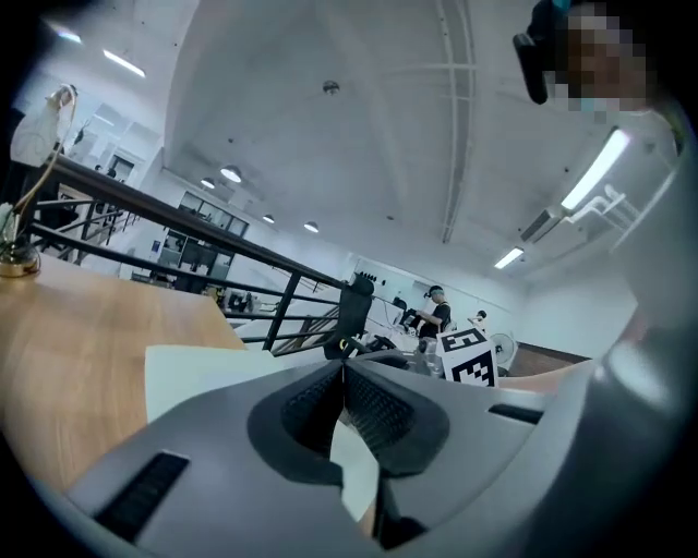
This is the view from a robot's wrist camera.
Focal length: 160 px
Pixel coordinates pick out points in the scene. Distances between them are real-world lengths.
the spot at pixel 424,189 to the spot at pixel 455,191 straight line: 2.3 ft
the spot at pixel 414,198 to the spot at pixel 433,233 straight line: 5.5 ft
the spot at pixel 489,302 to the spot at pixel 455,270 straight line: 4.5 ft
